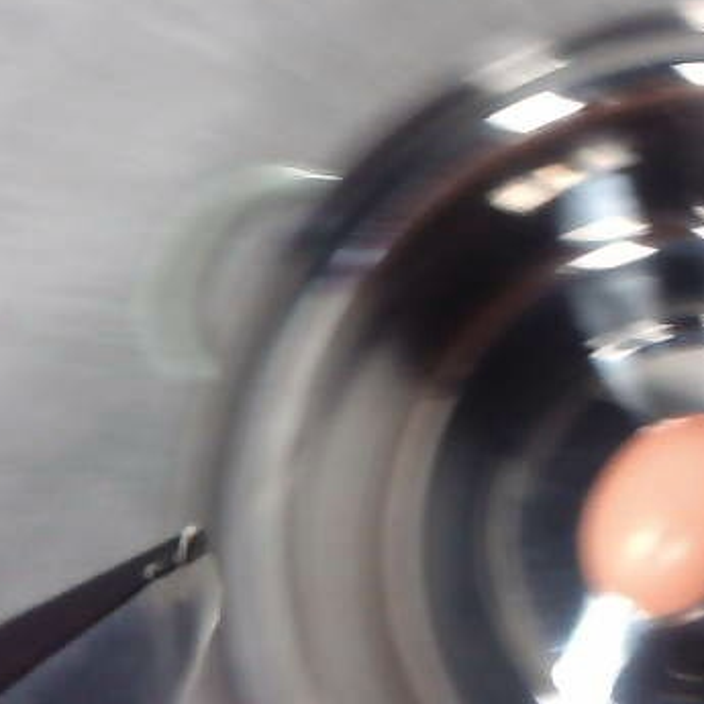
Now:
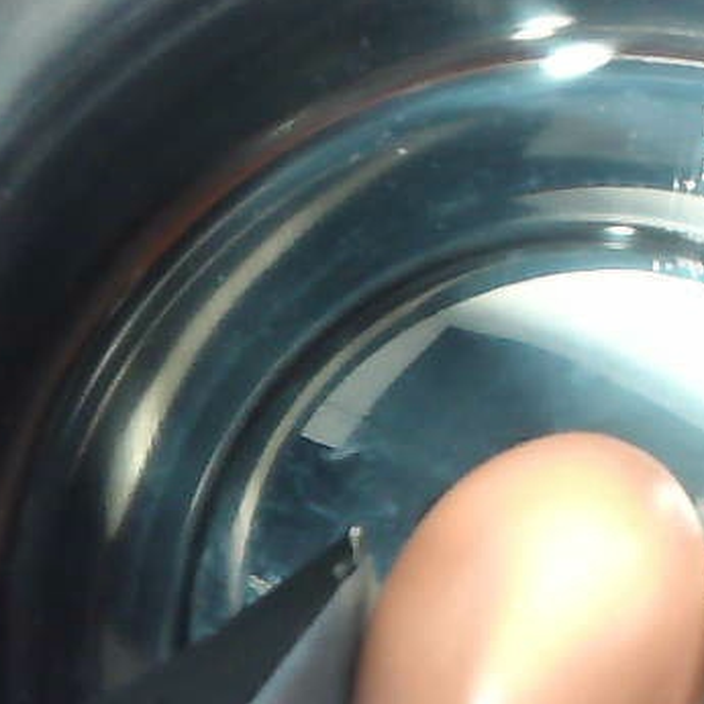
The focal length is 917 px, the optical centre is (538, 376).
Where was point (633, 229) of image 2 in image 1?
out of view
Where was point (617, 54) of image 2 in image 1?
out of view
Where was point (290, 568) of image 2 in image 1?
on the gripper
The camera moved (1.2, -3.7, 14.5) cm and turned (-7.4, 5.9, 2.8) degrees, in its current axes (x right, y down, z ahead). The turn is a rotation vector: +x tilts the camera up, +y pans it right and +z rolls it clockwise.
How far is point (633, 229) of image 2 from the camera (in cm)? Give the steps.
Same point in image 1: out of view, so can't triangulate
Depth by eye ≈ 17.7 cm
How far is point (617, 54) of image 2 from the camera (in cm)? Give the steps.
Same point in image 1: out of view, so can't triangulate
Depth by eye ≈ 14.3 cm
